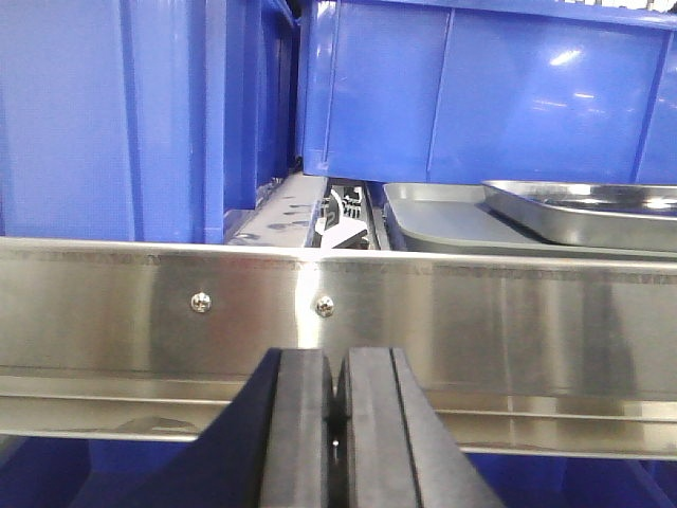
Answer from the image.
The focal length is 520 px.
Which is farther from the spot the photo was taken from, point column 516, row 127 or point column 98, row 68?
Answer:
Probably point column 516, row 127.
the depth at the steel rail at column 476, row 319 (centimeters)?
Answer:
Close to 23.7 centimeters.
Estimate the distance between the camera and point column 545, row 328. I need it in centimeters.
Answer:
I'd estimate 23.9 centimeters.
Can you tell how far point column 19, row 305 is from the camera (centimeters)?
Answer:
The depth is 23.6 centimeters.
